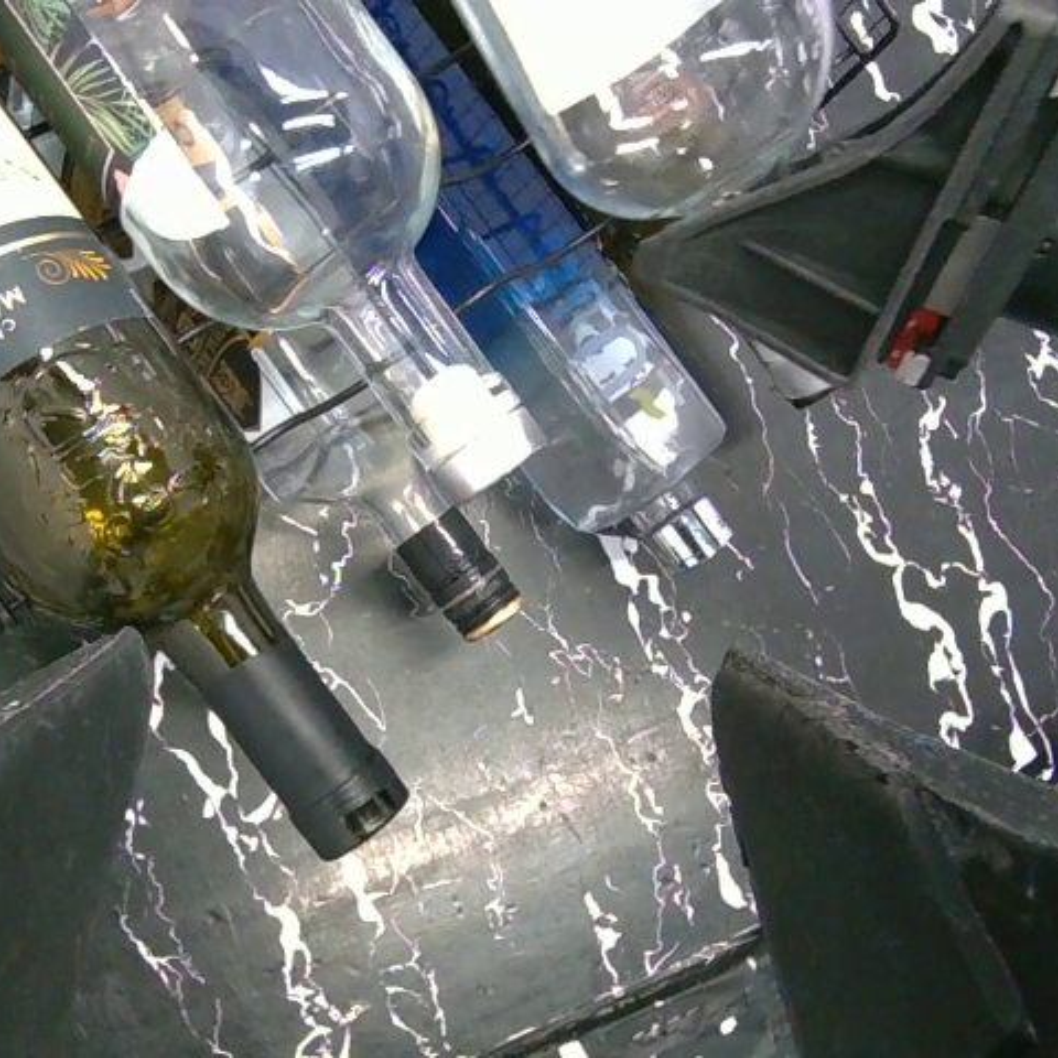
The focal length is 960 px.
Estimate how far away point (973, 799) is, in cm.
8.2
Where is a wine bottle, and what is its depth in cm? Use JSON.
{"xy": [336, 461], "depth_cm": 35.3}
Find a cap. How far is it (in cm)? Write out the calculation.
Pixel: (446, 556)
Opposite edges: (424, 527), (499, 627)
Size in the image = √((499 - 424)² + (627 - 527)²) = 125 px
Real size ≈ 4.7 cm
Distance from the camera = focal length · real size / size in the image = 960 · 4.7 / 125 = 36.1 cm
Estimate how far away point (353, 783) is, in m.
0.249
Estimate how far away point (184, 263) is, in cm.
25.6
